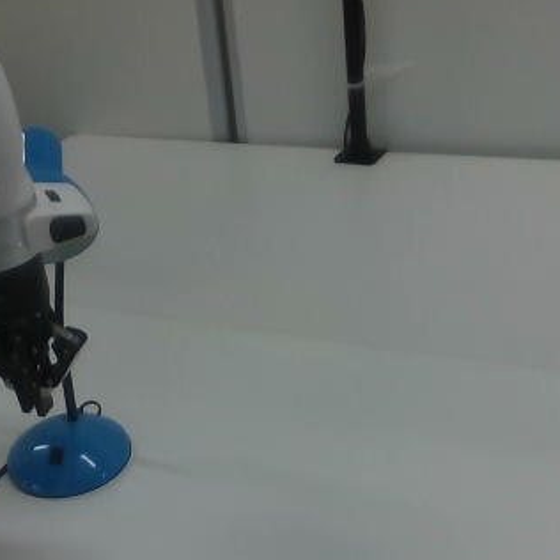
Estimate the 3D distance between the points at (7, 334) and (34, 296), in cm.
5.9
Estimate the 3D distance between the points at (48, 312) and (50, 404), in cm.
10.5
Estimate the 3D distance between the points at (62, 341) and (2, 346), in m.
0.059
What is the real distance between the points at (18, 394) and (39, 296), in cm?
12.3
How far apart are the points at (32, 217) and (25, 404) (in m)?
0.217
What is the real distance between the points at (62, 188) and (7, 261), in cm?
9.0
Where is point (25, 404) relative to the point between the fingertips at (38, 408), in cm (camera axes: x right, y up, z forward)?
-1.1, 0.4, -0.8
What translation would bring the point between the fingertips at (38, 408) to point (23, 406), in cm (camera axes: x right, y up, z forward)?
-1.2, 0.2, -1.0
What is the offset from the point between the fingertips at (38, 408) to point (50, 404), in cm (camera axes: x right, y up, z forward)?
1.5, 0.4, -2.0
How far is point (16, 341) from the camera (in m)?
0.960
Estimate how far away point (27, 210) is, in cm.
88.3
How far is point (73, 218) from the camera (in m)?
0.905
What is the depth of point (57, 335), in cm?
95.8
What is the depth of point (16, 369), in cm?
101.2
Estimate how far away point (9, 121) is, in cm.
84.0
